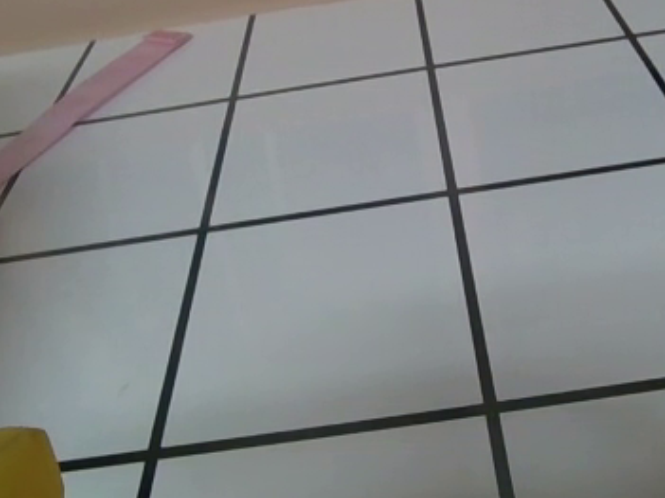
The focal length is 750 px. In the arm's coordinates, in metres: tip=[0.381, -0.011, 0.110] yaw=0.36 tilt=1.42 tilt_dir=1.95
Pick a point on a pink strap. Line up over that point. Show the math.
Pink strap: pixel (82, 101)
Where the gripper would land: below the image
Offset right in the image ≈ -0.189 m
Offset up in the image ≈ 0.291 m
Image right, in the arm's axes = (cos(yaw), sin(yaw)) = (cos(0.36), sin(0.36)) = (0.936, 0.352)
Image up, in the arm's axes = (-sin(yaw), cos(yaw)) = (-0.352, 0.936)
Move = offset right × image right + offset up × image up = -0.189 × (0.936, 0.352) + 0.291 × (-0.352, 0.936) = (-0.279, 0.206) m
Target = tip + move = (0.381, -0.011) + (-0.279, 0.206) = (0.102, 0.195) m
Distance to move = √((-0.279)² + 0.206²) = 0.347 m
Lined up to begin with (within 0.02 m)? 0.347 ≥ 0.02, so no
